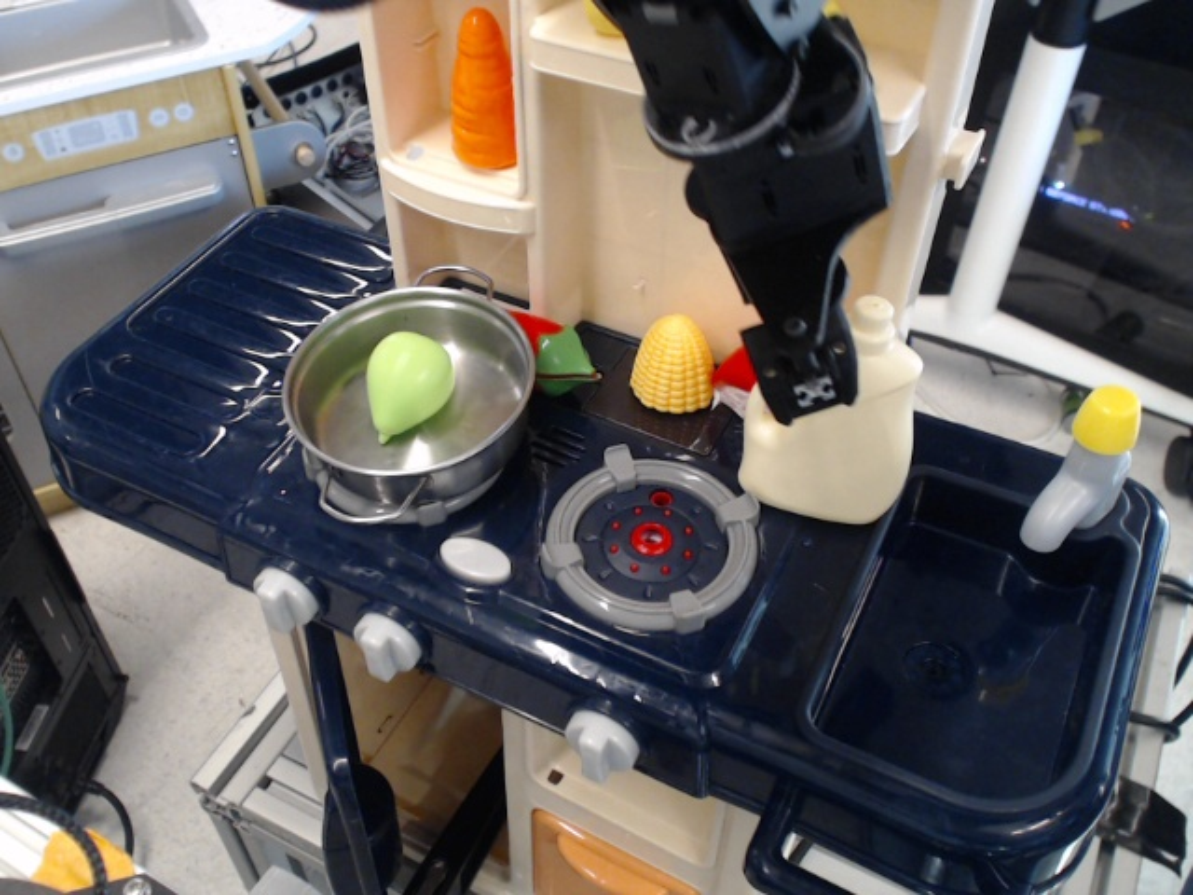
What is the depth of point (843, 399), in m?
0.349
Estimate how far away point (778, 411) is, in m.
0.336
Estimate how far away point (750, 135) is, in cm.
26.9
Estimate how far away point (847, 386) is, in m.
0.330
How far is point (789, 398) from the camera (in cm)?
34.3
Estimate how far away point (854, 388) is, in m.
0.332
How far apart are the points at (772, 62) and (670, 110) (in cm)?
2.7
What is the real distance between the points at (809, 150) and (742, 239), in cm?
3.3
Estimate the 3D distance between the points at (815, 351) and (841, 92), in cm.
7.1
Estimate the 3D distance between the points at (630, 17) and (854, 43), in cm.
5.8
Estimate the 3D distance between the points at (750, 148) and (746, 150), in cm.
0.1
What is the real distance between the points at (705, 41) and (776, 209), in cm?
6.0
